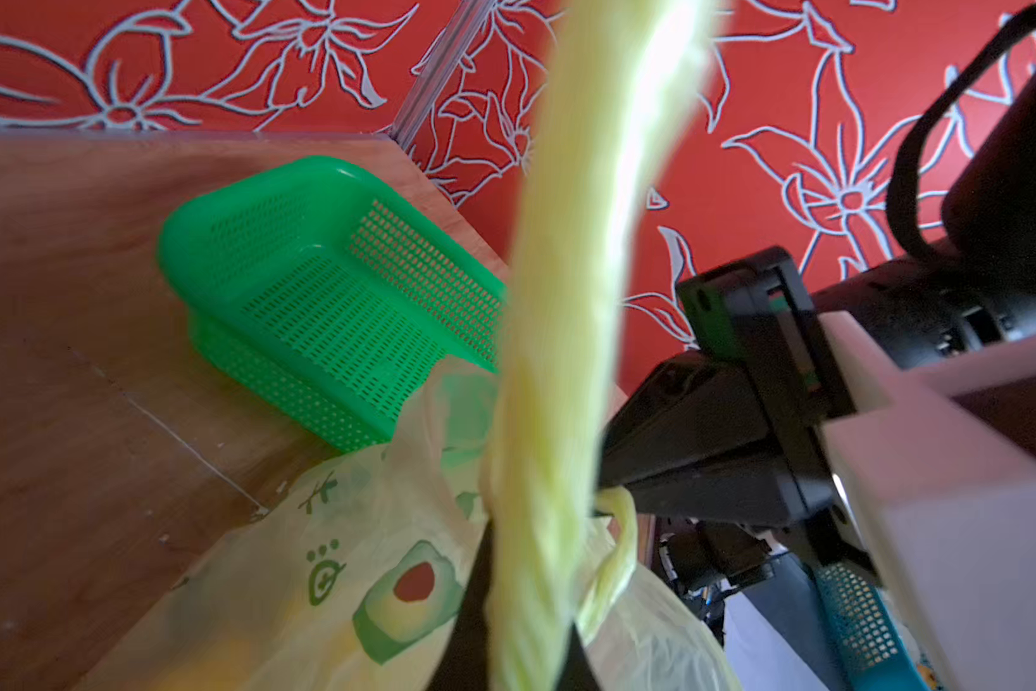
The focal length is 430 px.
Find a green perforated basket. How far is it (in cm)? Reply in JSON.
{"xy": [330, 291], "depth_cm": 46.7}
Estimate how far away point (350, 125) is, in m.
0.721
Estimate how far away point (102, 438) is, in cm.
27.2
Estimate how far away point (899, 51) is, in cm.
55.1
